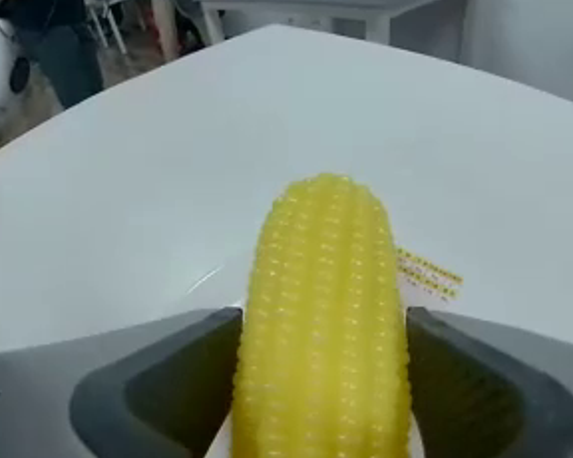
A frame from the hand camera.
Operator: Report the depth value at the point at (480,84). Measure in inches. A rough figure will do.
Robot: roughly 9 in
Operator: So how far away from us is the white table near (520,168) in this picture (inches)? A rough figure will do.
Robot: roughly 7 in
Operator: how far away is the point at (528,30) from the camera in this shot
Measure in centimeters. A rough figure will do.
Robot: roughly 96 cm
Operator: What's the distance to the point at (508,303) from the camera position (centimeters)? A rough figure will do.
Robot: roughly 12 cm
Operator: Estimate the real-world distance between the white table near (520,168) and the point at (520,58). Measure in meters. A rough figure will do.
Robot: roughly 1.57 m
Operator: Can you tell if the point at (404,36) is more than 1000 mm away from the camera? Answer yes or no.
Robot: yes
